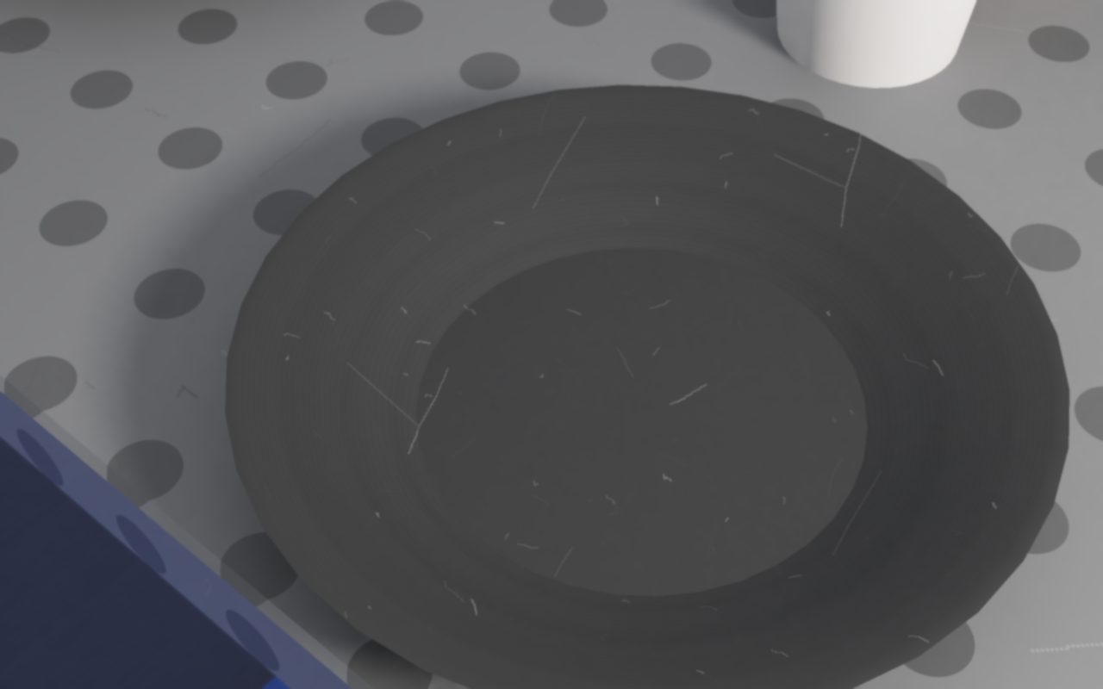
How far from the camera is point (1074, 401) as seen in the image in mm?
324

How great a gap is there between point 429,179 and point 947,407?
125mm

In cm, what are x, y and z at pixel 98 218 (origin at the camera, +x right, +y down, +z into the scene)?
(-10.9, -3.0, 36.5)

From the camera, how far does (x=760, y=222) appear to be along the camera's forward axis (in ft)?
1.144

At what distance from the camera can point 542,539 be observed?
0.974 feet

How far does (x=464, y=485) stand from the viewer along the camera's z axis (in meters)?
0.306

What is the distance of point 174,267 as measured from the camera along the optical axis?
1.161 feet

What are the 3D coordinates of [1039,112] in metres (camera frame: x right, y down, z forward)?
(0.125, -0.059, 0.388)

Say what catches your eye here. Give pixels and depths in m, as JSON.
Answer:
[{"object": "plate", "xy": [647, 397], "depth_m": 0.321}]

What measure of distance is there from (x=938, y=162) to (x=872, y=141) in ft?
0.120

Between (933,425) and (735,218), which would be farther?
(735,218)

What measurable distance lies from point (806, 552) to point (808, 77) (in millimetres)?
154

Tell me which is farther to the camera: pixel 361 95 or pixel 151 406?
pixel 361 95

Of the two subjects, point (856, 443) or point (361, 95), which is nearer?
point (856, 443)

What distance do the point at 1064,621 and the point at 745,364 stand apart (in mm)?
83

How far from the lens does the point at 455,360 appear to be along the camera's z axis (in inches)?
12.92

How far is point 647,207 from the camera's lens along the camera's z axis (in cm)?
35.4

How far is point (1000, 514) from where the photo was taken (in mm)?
281
